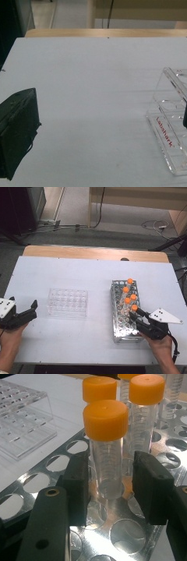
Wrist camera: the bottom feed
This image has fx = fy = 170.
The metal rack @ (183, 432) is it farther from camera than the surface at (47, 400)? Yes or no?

No.

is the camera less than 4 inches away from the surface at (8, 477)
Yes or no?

No.

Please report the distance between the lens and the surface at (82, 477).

About 2.9 inches.

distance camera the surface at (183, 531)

About 2.5 inches.

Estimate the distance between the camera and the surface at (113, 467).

About 3.4 inches.

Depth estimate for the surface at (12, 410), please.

About 8.4 inches.

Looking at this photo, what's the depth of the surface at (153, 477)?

About 2.9 inches.

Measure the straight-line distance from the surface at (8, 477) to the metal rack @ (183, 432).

About 8.5 inches.

